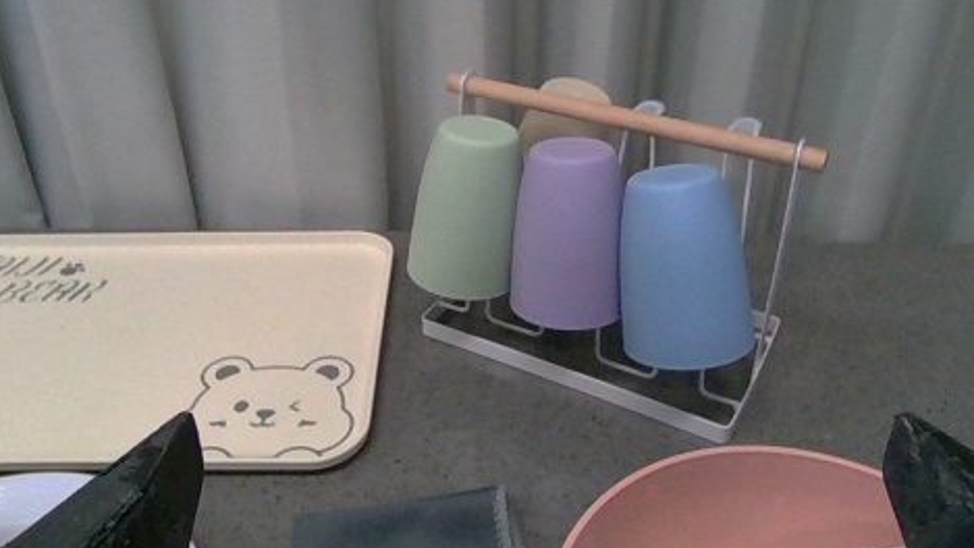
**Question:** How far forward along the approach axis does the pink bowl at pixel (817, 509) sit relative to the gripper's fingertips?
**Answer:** 18.7 centimeters

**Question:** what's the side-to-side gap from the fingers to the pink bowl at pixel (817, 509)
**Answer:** 15.2 centimeters right

